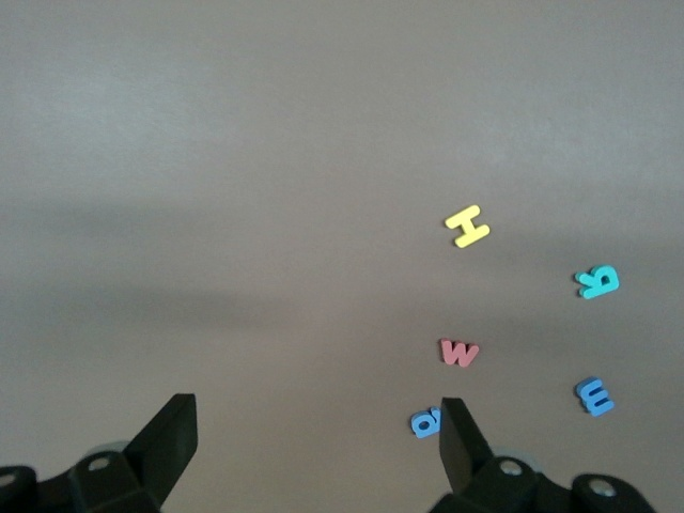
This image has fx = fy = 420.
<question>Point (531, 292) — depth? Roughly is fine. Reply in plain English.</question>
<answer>From where the picture was taken, point (531, 292) is about 0.40 meters away.</answer>
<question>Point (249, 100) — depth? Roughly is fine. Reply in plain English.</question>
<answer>From where the picture was taken, point (249, 100) is about 0.36 meters away.</answer>
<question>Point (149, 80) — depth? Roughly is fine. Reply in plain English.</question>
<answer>From where the picture was taken, point (149, 80) is about 0.36 meters away.</answer>
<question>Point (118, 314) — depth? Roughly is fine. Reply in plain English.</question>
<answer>From where the picture was taken, point (118, 314) is about 0.40 meters away.</answer>
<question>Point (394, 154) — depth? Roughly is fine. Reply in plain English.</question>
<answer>From where the picture was taken, point (394, 154) is about 0.37 meters away.</answer>
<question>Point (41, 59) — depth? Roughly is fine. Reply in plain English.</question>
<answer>From where the picture was taken, point (41, 59) is about 0.36 meters away.</answer>
